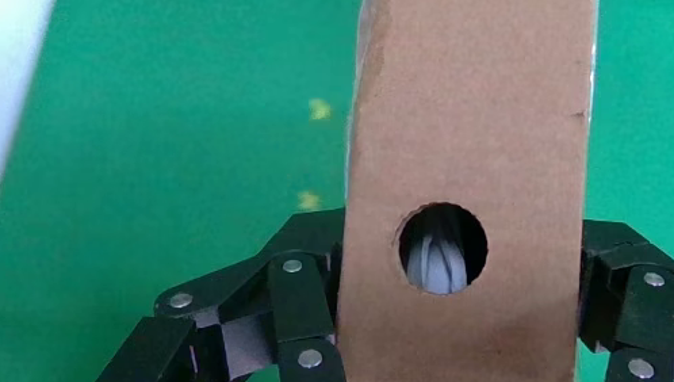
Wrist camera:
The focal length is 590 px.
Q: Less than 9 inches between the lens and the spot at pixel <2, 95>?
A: No.
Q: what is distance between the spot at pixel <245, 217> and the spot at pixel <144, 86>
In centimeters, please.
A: About 11.2 centimeters.
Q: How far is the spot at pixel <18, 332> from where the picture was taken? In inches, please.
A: Somewhere near 15.9 inches.
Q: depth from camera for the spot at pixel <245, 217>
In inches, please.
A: The depth is 16.1 inches.
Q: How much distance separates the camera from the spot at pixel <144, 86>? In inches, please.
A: It's about 16.4 inches away.
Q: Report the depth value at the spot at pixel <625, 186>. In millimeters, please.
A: Approximately 382 millimeters.
